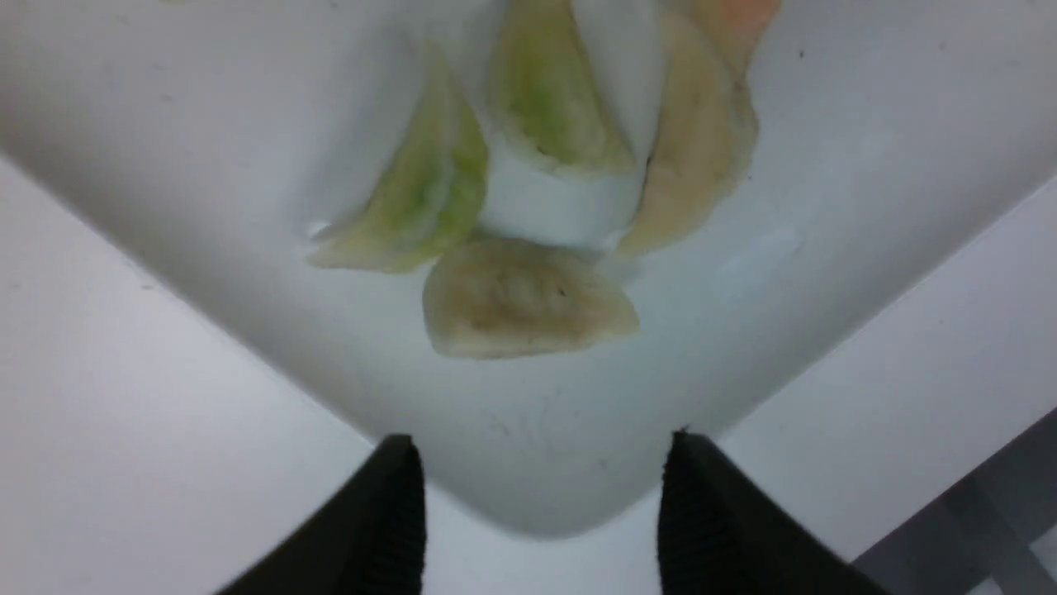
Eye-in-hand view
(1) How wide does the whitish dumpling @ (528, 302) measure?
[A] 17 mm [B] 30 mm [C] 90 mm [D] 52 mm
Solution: [B]
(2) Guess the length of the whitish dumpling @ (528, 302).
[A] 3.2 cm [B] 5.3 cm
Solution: [B]
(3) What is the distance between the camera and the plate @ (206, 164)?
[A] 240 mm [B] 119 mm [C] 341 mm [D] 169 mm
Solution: [D]
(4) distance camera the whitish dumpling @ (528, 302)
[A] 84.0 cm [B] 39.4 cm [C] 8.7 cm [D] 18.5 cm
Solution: [D]
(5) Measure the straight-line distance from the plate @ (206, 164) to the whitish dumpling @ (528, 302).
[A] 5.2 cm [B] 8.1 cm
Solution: [B]
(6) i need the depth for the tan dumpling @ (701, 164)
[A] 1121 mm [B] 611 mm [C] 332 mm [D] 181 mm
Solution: [D]
